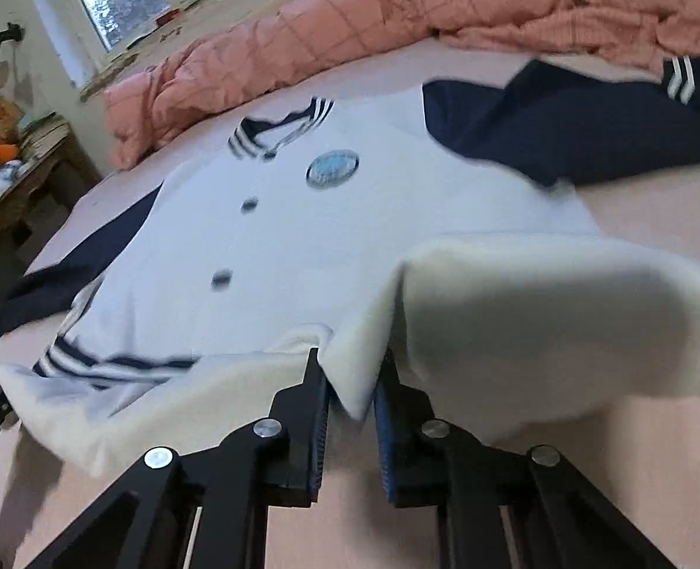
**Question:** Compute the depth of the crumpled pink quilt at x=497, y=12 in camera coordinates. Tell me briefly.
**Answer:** 47.3 cm from the camera.

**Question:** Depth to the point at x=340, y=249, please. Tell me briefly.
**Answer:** Estimated at 27.9 cm.

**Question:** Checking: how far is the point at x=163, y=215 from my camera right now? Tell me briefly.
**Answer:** Its depth is about 45.5 cm.

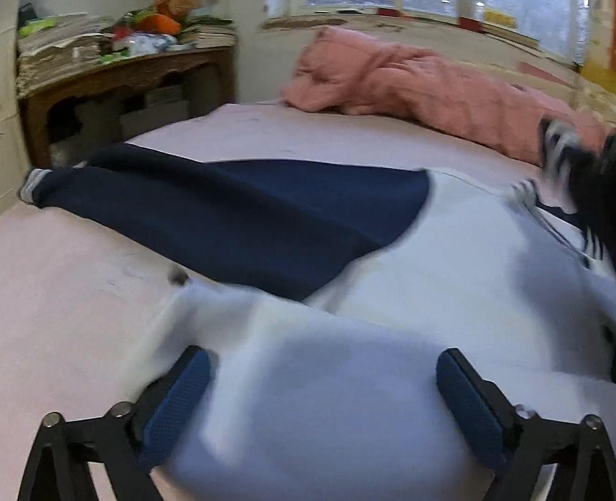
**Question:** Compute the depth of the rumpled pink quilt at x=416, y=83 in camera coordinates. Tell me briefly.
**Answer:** 54.0 cm from the camera.

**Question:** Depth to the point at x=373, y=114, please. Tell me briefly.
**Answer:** Estimated at 66.3 cm.

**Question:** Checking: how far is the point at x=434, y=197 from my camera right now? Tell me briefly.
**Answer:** Its depth is about 28.2 cm.

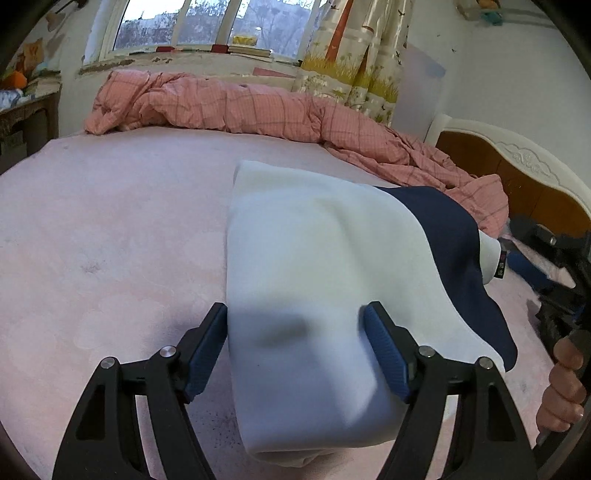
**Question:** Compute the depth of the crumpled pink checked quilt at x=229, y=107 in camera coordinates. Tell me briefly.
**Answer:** 65.2 cm from the camera.

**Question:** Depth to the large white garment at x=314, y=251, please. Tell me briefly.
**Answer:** Estimated at 13.9 cm.

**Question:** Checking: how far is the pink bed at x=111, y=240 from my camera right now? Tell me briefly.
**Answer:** Its depth is about 18.2 cm.

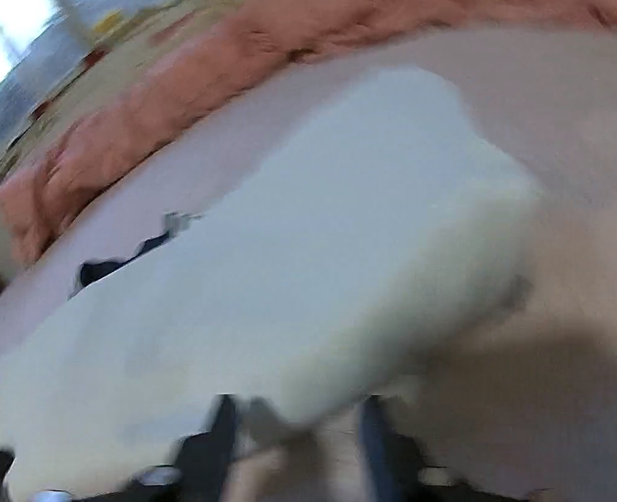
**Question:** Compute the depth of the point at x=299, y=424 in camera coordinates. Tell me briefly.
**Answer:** 13.8 cm from the camera.

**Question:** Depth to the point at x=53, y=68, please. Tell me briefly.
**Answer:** Estimated at 106.8 cm.

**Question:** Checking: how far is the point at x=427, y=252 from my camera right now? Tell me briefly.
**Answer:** Its depth is about 12.7 cm.

